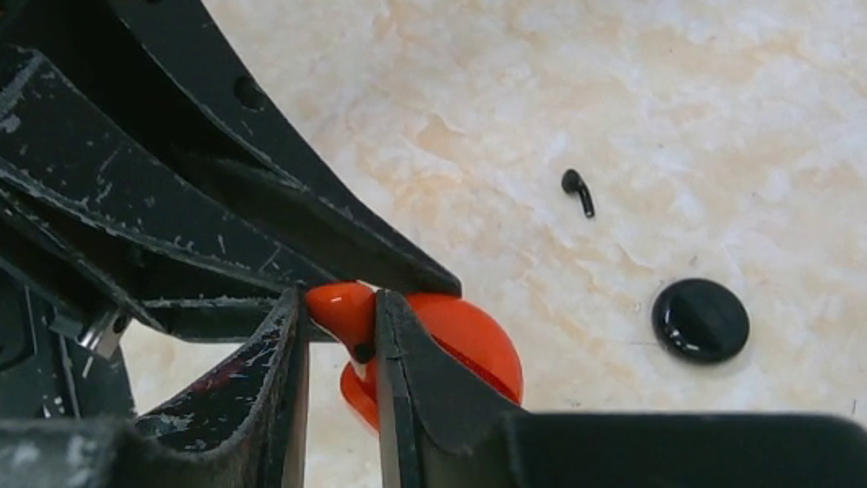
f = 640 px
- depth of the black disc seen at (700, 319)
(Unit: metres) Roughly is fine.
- ~0.34 m
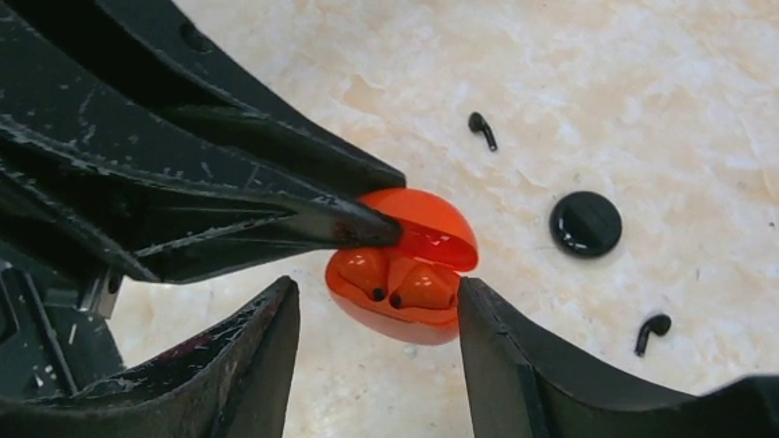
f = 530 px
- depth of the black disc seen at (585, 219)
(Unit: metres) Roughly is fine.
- ~0.36 m
